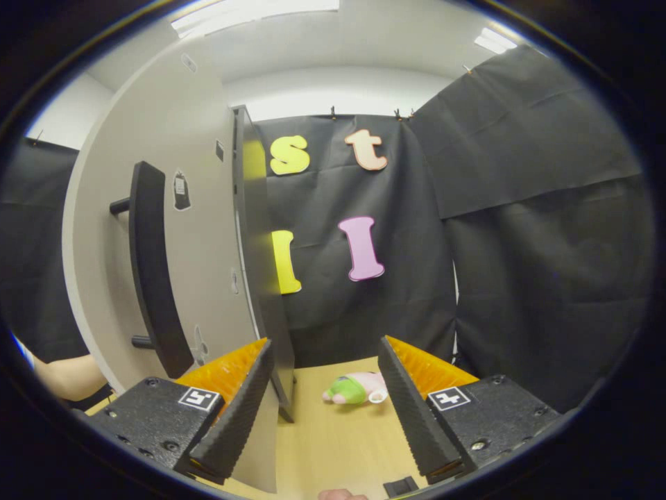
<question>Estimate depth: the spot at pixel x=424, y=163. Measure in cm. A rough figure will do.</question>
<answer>approx. 100 cm</answer>
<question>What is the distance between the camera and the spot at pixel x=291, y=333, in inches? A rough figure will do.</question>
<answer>approx. 37 in</answer>
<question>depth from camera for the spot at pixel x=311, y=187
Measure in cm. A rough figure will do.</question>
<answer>approx. 101 cm</answer>
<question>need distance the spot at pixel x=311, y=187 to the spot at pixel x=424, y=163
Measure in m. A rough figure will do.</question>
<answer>approx. 0.60 m</answer>
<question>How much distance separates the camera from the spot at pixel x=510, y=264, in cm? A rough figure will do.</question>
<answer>approx. 66 cm</answer>
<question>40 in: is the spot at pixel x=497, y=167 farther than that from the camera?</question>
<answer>no</answer>
